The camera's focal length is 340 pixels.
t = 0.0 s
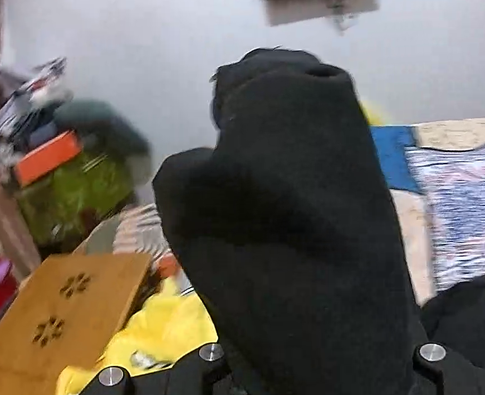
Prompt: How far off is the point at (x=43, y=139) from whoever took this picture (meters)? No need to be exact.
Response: Approx. 1.2 m.

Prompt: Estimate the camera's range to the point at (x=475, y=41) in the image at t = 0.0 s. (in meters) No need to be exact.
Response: Approx. 1.0 m.

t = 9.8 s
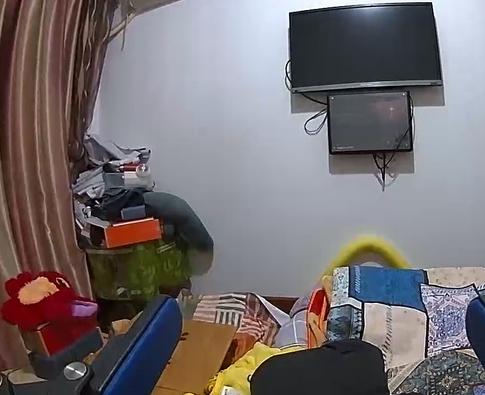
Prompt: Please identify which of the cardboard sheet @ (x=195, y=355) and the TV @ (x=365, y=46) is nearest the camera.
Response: The cardboard sheet.

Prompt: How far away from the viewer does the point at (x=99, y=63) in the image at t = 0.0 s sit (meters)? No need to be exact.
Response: Approx. 1.4 m.

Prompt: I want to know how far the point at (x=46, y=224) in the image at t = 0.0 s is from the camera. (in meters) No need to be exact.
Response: Approx. 1.3 m.

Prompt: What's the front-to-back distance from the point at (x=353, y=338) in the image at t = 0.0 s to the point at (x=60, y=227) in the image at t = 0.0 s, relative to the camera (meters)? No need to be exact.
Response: Approx. 1.2 m.

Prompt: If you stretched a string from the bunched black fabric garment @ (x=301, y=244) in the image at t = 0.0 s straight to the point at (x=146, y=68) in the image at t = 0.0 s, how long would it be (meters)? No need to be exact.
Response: Approx. 1.5 m.

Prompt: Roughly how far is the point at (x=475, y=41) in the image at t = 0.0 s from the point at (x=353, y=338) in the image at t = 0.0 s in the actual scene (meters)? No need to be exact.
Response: Approx. 1.4 m.

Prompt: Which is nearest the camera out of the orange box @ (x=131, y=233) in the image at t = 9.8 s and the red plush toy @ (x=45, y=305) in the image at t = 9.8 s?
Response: The red plush toy.

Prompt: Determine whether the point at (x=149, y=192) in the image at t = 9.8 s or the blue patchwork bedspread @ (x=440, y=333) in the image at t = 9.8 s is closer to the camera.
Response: The blue patchwork bedspread @ (x=440, y=333) in the image at t = 9.8 s.

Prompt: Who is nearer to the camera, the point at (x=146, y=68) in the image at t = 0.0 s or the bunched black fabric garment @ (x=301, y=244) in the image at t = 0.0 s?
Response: The bunched black fabric garment @ (x=301, y=244) in the image at t = 0.0 s.

